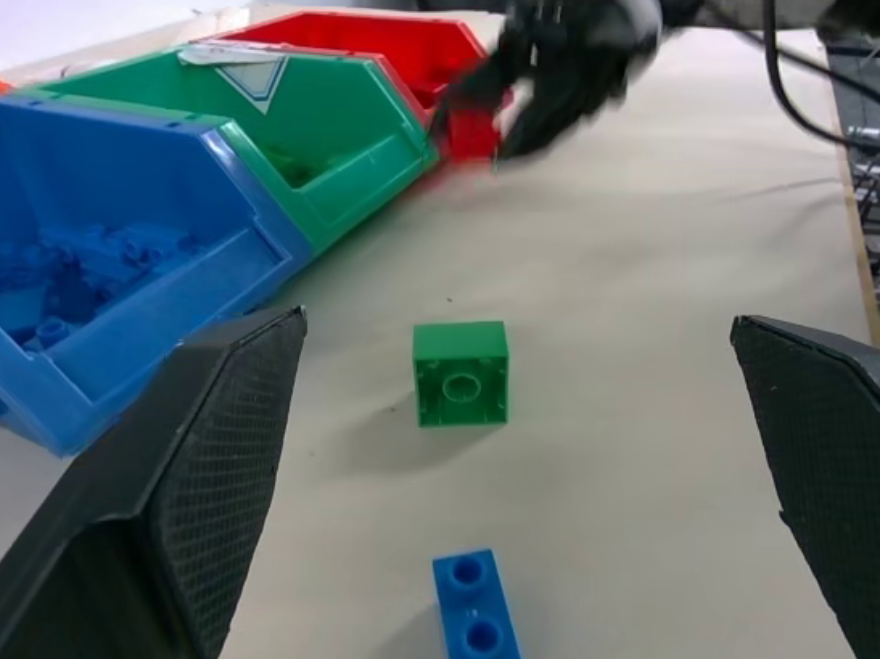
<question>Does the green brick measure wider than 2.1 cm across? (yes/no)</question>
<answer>Yes.</answer>
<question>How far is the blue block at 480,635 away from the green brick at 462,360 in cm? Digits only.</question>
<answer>8.8</answer>
